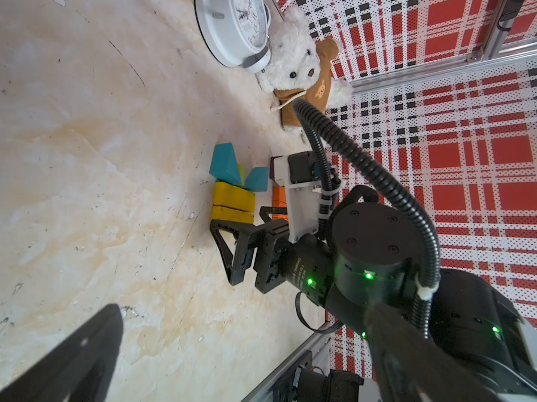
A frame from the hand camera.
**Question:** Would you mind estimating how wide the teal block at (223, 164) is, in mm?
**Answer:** ~38 mm

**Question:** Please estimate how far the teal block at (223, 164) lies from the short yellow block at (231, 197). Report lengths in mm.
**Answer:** ~48 mm

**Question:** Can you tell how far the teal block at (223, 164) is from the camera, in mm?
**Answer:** ~335 mm

